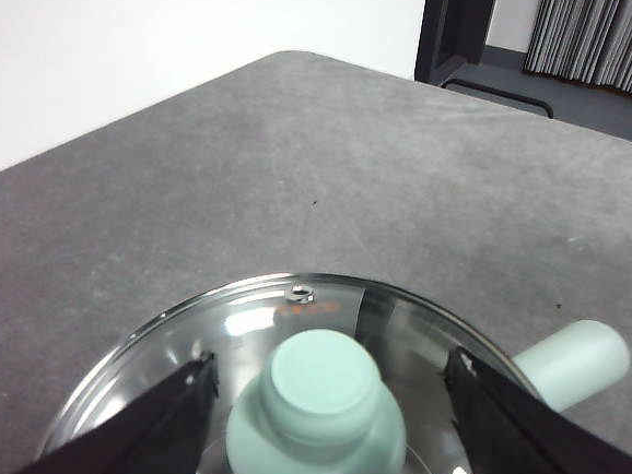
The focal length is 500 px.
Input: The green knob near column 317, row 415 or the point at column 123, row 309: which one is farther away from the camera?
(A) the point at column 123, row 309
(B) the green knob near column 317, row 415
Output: (A) the point at column 123, row 309
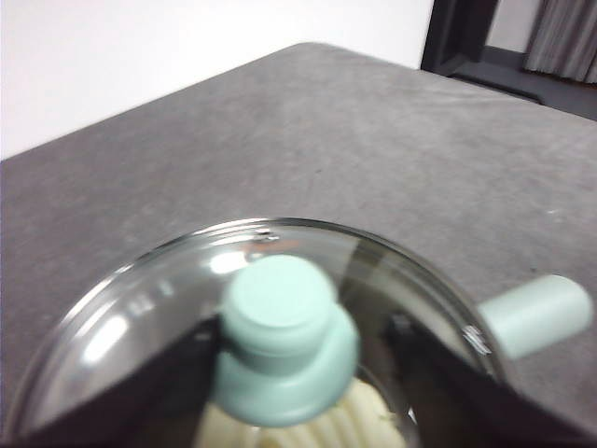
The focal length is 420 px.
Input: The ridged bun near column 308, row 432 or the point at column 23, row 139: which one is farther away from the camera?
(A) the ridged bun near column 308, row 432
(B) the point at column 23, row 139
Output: (B) the point at column 23, row 139
